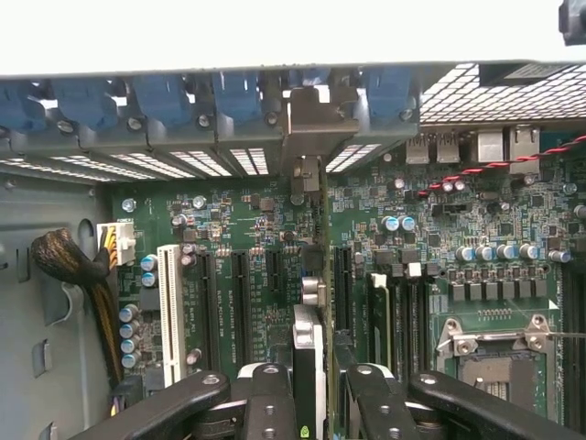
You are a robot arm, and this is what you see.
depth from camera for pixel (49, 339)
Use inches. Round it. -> Its depth is about 6 in.
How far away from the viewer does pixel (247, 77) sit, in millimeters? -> The camera is 94 mm from pixel (247, 77).
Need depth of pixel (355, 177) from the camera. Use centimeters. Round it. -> I'd say 22 cm.
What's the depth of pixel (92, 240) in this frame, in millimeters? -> The depth is 204 mm.
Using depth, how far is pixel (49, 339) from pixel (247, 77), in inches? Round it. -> I get 6 in.
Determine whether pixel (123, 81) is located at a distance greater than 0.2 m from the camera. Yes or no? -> No.
